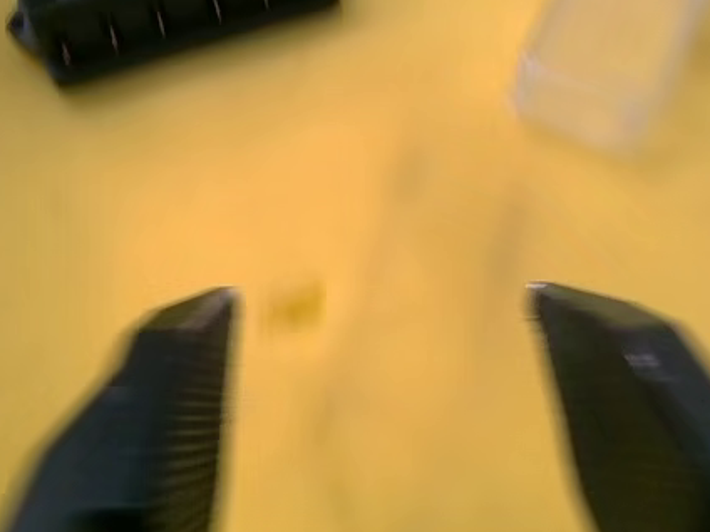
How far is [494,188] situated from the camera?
0.18 metres

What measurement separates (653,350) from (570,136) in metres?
0.12

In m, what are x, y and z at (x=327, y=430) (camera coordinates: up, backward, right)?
(-0.038, -0.152, -0.007)

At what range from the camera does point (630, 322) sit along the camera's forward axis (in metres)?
0.08

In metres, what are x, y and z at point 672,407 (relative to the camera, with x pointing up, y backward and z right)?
(-0.014, -0.068, 0.032)

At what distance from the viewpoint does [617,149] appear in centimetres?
18.5

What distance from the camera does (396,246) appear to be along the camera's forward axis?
6.94 inches

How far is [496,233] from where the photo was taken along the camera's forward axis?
0.583ft

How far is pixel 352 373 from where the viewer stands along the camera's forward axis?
0.16m

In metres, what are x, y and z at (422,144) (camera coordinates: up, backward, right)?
(0.035, -0.189, 0.019)

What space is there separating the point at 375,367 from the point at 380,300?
1.8cm

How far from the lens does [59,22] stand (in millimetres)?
174

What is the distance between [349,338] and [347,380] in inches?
0.44

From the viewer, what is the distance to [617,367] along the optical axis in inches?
3.02

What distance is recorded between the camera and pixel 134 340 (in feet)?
0.25
